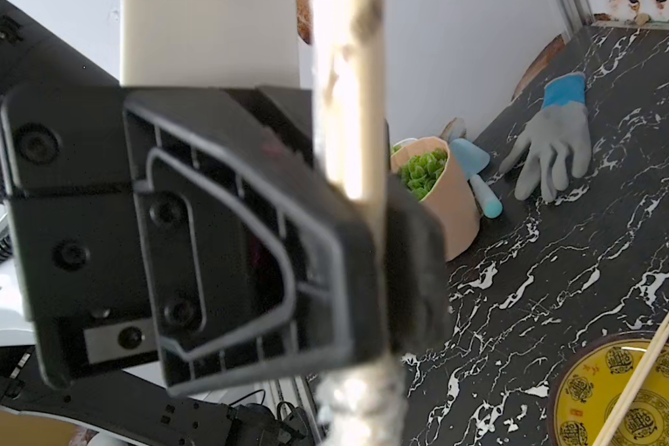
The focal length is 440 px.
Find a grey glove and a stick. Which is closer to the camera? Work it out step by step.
Grey glove: pixel (556, 131), depth ≈ 60.9 cm
Stick: pixel (604, 437), depth ≈ 36.5 cm
Comparison: 36.5 < 60.9
Closer: stick
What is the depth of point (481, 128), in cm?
80.5
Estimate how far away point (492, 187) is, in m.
0.661
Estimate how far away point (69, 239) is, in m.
0.102
